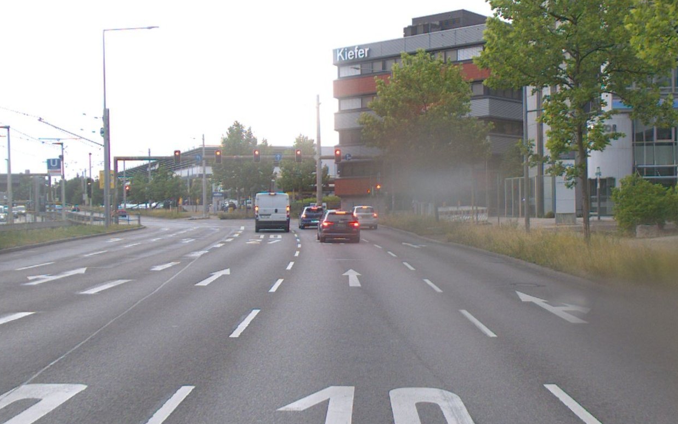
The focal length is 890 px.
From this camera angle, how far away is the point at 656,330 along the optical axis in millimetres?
11888

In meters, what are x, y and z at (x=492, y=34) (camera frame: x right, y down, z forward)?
(4.62, -5.08, 26.43)

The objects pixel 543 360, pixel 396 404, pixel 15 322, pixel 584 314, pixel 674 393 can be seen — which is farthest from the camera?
pixel 584 314

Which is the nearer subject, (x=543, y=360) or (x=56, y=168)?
(x=543, y=360)

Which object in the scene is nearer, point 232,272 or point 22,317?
point 22,317

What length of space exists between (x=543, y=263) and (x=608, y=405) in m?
16.5

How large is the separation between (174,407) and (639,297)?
10494 mm

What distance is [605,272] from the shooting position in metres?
18.3

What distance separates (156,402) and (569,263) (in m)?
16.0

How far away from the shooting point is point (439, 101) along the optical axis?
5178cm

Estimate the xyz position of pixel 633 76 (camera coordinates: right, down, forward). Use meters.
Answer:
(8.83, -3.87, 26.14)

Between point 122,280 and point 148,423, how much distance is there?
1368 centimetres

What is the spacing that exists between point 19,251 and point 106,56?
2389 centimetres

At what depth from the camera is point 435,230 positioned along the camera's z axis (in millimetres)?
48664

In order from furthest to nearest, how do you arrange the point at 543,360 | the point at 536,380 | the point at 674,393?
the point at 543,360 > the point at 536,380 > the point at 674,393

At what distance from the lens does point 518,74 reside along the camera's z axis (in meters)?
24.2

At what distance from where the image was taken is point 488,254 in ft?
101

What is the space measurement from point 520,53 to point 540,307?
1171 centimetres

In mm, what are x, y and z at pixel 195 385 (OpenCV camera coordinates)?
(-1299, 1500, 8107)

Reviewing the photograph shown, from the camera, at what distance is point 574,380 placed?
835 centimetres

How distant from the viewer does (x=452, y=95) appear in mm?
49470

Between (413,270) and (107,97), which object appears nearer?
(413,270)

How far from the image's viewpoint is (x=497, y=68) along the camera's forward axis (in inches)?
948
